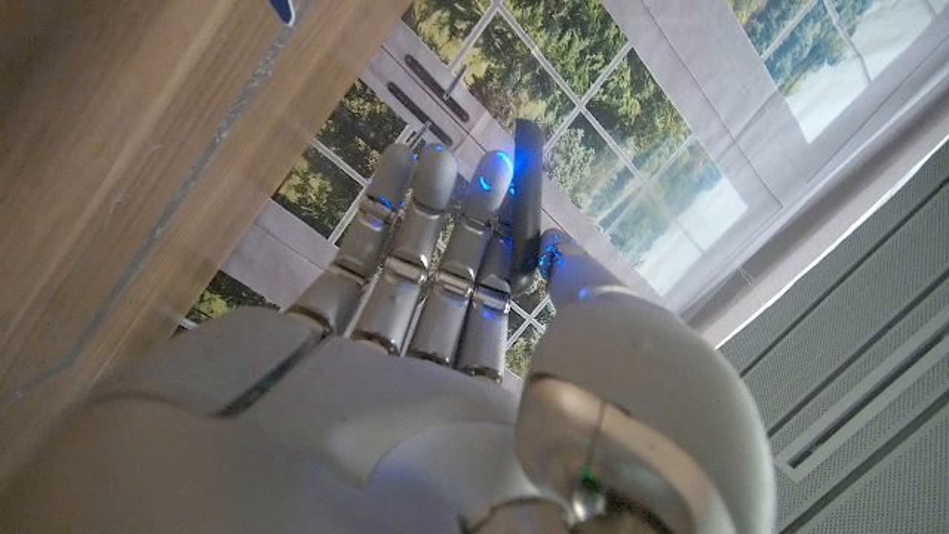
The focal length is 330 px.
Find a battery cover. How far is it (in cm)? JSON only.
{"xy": [528, 193], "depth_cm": 12.5}
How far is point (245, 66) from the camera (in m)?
0.244
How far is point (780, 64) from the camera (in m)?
0.571
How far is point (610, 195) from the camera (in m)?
0.612
